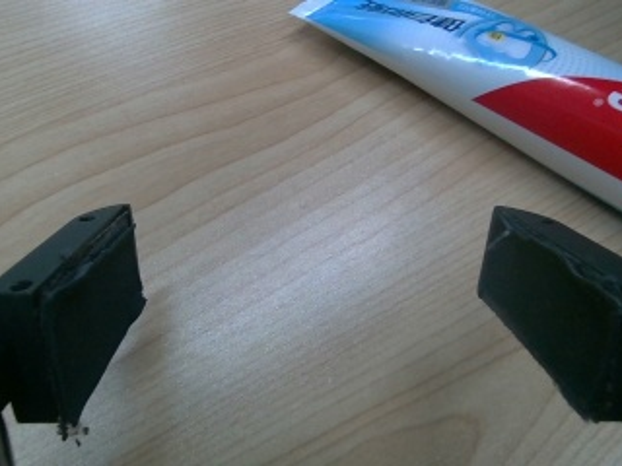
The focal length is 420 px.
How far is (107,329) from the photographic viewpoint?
81 mm

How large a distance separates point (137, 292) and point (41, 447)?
4.4cm

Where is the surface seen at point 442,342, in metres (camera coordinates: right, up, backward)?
(0.037, -0.031, -0.122)

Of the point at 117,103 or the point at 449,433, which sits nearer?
the point at 449,433

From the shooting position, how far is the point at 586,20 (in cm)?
20.2

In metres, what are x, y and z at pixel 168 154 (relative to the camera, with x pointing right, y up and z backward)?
(-0.048, 0.026, -0.138)

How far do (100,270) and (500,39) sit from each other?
0.469 feet

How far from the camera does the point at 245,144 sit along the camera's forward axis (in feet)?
0.472

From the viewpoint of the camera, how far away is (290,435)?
105 millimetres

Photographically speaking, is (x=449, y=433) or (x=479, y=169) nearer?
(x=449, y=433)

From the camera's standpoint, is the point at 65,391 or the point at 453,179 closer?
the point at 65,391

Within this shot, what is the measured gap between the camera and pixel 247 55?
0.536 feet

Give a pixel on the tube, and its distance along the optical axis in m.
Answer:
[552, 88], 0.136 m

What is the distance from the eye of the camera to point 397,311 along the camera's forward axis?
0.407 ft

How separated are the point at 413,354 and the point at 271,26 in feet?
0.454

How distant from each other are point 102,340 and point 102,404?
0.035 m

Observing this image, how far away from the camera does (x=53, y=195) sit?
0.125m

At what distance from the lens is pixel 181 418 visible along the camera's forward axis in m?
0.103
